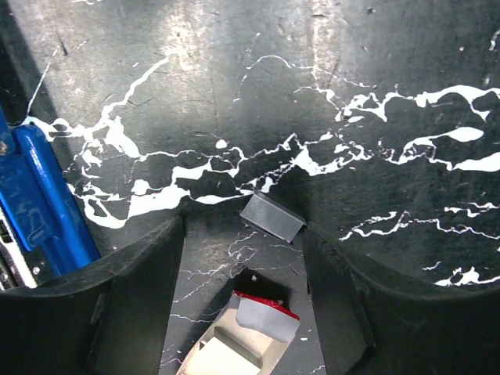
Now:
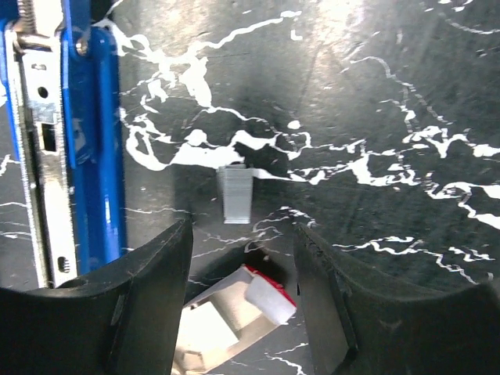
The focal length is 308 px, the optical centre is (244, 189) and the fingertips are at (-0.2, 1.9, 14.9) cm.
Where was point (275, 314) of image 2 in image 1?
[280, 333]
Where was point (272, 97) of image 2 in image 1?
[190, 127]
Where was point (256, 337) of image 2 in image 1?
[274, 361]
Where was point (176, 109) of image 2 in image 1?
[113, 168]
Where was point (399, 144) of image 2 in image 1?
[333, 124]
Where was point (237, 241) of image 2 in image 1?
[219, 270]
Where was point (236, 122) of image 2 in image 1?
[169, 161]
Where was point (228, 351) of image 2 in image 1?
out of view
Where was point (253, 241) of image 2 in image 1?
[234, 265]
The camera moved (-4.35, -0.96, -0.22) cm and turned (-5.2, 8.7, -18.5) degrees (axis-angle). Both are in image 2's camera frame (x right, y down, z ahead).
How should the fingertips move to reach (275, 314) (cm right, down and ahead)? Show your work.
Match in image 1: (280, 333)
Lens distortion: small
Without the rotation = (280, 333) rotated by (5.2, -8.7, 18.5) degrees = (192, 298)
Shift in x = 192 - 275 = -83 px
Pixels from centre = 192 - 244 = -52 px
Depth = (focal length * move right - pixels from centre * move ahead) / shift = (308 * (-4.35) - (-52) * (-0.22)) / (-83) = (-1339.8 - 11.44) / (-83) = -1351.24 / (-83) = 16.3 cm
Right of the camera = (x - centre x) * depth / focal length = (275 - 244) * 16.3 / 308 = 1.6 cm
Down from the camera = (y - centre y) * depth / focal length = (314 - 189) * 16.3 / 308 = 6.6 cm
Offset = (right, down, depth) - fingertips = (1.6, 6.6, 16.3) - (-0.2, 1.9, 14.9) = (1.8, 4.7, 1.4) cm
Between the fingers? no
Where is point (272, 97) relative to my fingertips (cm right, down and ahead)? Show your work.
Match in image 1: (190, 127)
Lens distortion: small
Without the rotation = (190, 127) rotated by (5.2, -8.7, 18.5) degrees = (168, 72)
Shift in x = 168 - 272 = -104 px
Pixels from centre = 168 - 244 = -76 px
Depth = (focal length * move right - pixels from centre * move ahead) / shift = (308 * (-4.35) - (-76) * (-0.22)) / (-104) = (-1339.8 - 16.72) / (-104) = -1356.52 / (-104) = 13.0 cm
Right of the camera = (x - centre x) * depth / focal length = (272 - 244) * 13.0 / 308 = 1.2 cm
Down from the camera = (y - centre y) * depth / focal length = (97 - 189) * 13.0 / 308 = -3.9 cm
Offset = (right, down, depth) - fingertips = (1.2, -3.9, 13.0) - (-0.2, 1.9, 14.9) = (1.4, -5.8, -1.9) cm
Between the fingers? no
